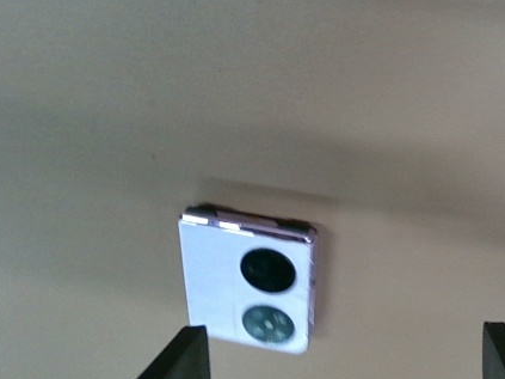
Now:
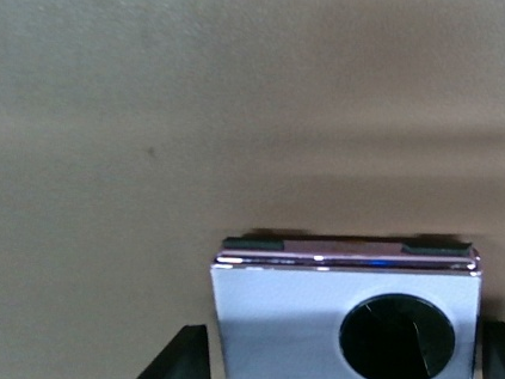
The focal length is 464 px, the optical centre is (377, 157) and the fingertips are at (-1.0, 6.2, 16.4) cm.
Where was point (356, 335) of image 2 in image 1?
[249, 265]
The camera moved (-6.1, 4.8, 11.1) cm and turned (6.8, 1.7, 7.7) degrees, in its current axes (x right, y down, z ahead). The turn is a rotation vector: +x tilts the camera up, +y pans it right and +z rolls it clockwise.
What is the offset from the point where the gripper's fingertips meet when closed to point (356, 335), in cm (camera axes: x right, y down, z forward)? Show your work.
Match in image 1: (249, 265)
Lens distortion: small
Corrected for the turn = (249, 265) rotated by (-6.8, -1.7, -7.7) degrees = (249, 344)
Disparity in x = 249 - 356 = -107 px
Pixels from centre = 249 - 377 = -128 px
Depth = (focal length × move right - pixels from centre × move ahead) / disparity = (464 × (-6.1) - (-128) × 11.1) / (-107) = (-2830.4 - (-1420.8)) / (-107) = -1409.6 / (-107) = 13.2 cm
Right of the camera = (x - centre x) × depth / focal length = (356 - 377) × 13.2 / 464 = -0.6 cm
Down from the camera = (y - centre y) × depth / focal length = (335 - 157) × 13.2 / 464 = 5.1 cm
From the fingertips = (right, down, depth) - fingertips = (-0.6, 5.1, 13.2) - (-1.0, 6.2, 16.4) = (0.4, -1.1, -3.2) cm
Between the fingers? maybe
